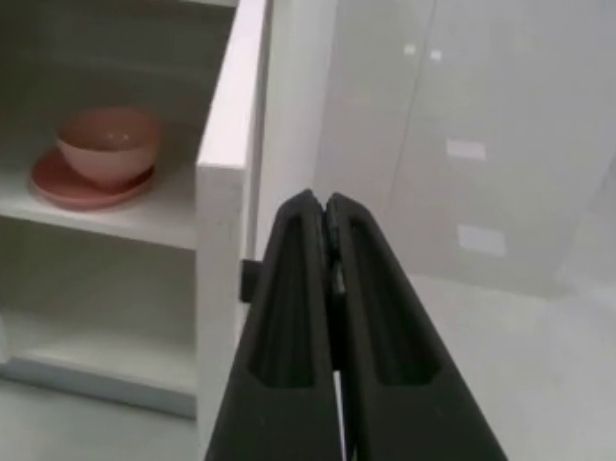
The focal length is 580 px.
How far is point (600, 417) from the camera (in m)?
1.092
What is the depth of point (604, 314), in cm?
130.6
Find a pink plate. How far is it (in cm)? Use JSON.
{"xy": [59, 183], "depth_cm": 80.2}
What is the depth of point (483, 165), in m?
1.247
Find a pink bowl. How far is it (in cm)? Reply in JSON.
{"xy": [110, 137], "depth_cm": 86.1}
